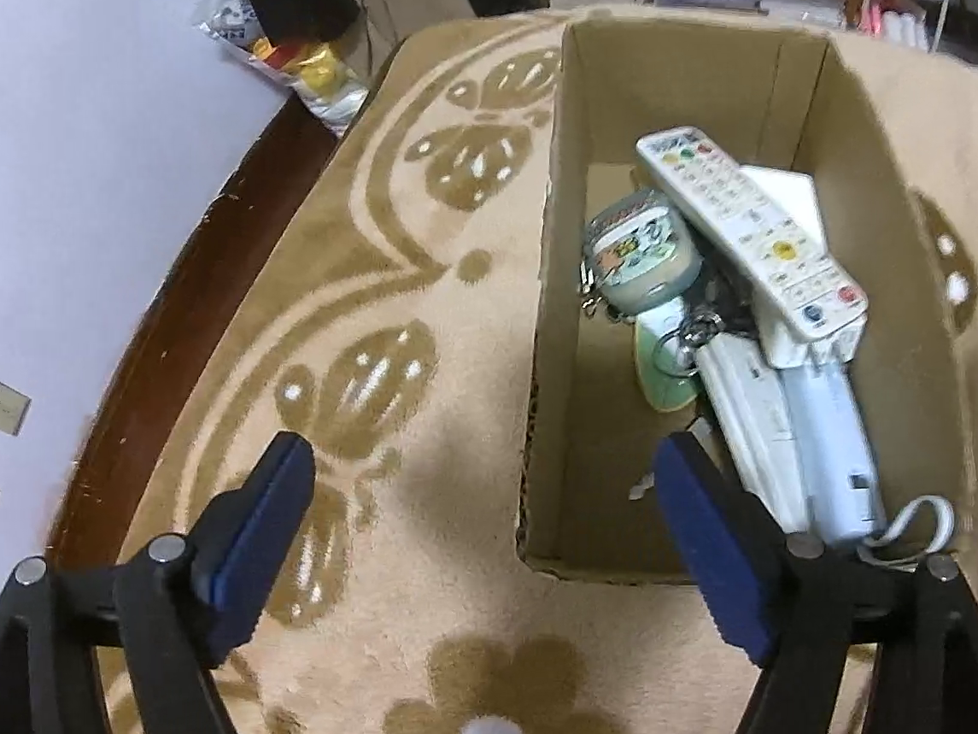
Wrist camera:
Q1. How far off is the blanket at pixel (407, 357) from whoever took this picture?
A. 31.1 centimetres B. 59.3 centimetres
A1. A

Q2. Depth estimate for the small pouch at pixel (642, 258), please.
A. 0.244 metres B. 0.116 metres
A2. A

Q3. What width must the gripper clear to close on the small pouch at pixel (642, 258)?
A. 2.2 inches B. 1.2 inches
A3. A

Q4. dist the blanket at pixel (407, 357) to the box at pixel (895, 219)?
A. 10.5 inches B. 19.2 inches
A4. A

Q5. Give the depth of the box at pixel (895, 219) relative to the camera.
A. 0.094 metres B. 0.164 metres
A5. B

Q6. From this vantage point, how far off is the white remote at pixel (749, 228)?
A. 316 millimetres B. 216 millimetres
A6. B

